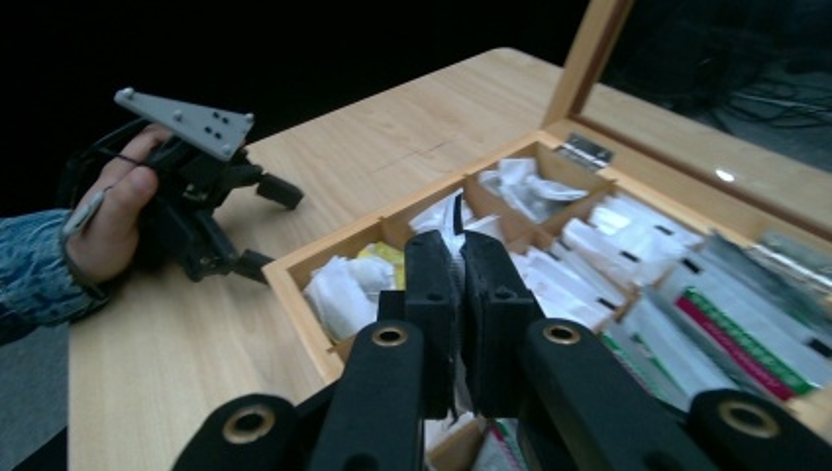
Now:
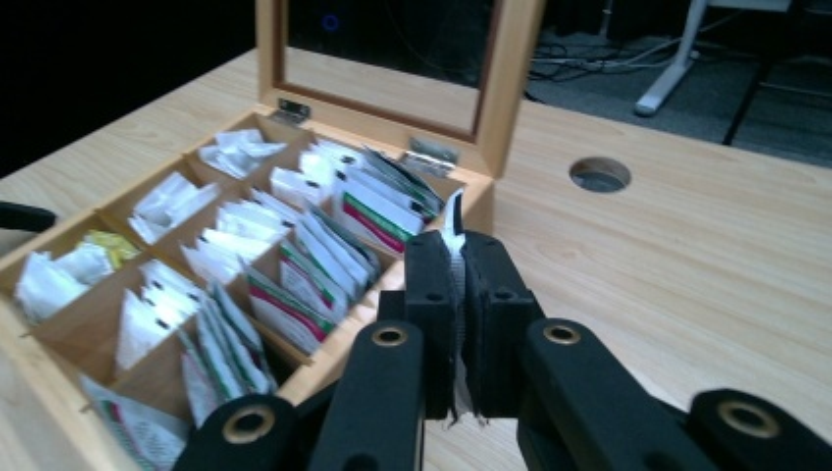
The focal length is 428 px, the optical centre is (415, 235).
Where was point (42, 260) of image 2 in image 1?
[342, 267]
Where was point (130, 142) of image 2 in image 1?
[367, 128]
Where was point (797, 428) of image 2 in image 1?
on the gripper
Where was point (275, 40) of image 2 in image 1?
[589, 71]
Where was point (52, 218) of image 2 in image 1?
[300, 197]
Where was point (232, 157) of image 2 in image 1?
[515, 190]
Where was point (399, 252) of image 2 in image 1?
[775, 395]
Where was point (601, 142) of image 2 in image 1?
out of view
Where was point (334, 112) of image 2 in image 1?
[646, 167]
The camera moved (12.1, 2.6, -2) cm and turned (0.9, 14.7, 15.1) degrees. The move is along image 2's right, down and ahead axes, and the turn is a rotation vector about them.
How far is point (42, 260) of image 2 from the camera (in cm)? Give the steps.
Same point in image 1: (342, 267)
Lens distortion: small
With the camera's turn undone = (342, 267) rotated by (-0.9, -14.7, -15.1) degrees = (235, 311)
Disparity in x = 235 − 42 = 193 px
Pixels from centre = 235 − 415 = -180 px
Depth = (focal length × move right − pixels from centre × move ahead) / disparity = (428 × 12.1 − (-180) × (-2)) / 193 = (5178.8 − 360) / 193 = 4818.8 / 193 = 25.0 cm
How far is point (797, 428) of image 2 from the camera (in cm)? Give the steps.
Same point in image 1: it moves with the camera, so can't triangulate
Estimated depth ≈ 5.2 cm
